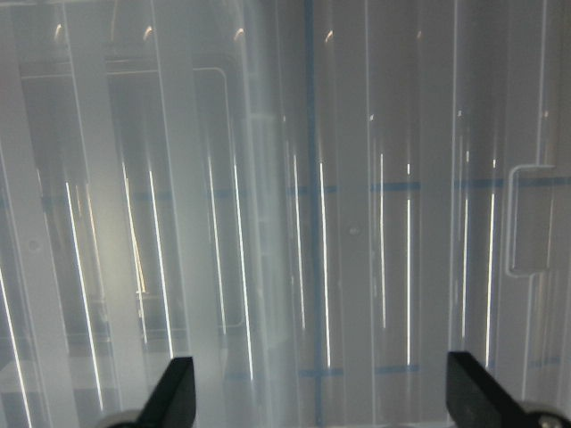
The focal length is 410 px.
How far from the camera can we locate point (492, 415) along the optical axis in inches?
4.43

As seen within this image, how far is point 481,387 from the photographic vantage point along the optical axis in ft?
0.393

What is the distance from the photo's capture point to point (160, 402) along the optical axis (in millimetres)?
115

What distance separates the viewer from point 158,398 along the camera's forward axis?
117 mm

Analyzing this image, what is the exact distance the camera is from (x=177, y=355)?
384 millimetres
